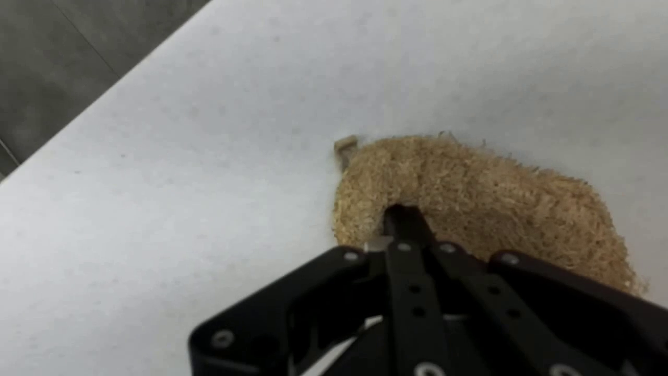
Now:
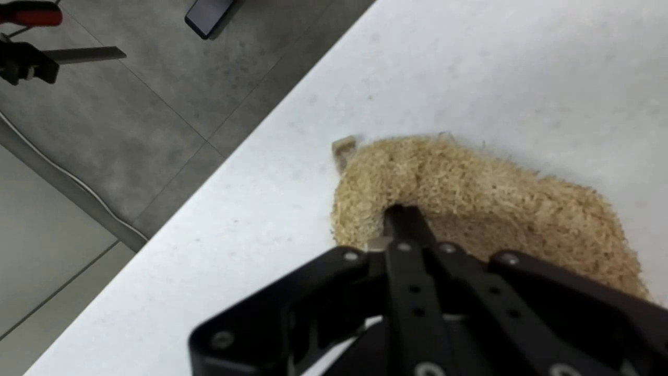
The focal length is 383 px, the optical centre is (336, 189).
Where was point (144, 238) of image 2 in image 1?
hidden
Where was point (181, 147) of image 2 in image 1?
hidden
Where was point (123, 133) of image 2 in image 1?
[41, 76]
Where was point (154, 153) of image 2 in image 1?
[75, 103]
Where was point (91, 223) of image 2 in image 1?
out of view
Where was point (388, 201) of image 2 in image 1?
moved
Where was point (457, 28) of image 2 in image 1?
out of view
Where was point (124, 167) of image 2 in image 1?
[38, 114]
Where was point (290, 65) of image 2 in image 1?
hidden
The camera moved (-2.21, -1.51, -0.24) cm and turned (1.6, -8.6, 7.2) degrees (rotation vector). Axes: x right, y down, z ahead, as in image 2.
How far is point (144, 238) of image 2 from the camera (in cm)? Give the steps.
Match in image 1: hidden, so can't triangulate
Depth: about 128.1 cm
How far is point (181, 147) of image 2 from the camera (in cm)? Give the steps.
Match in image 1: hidden, so can't triangulate
Depth: about 115.4 cm
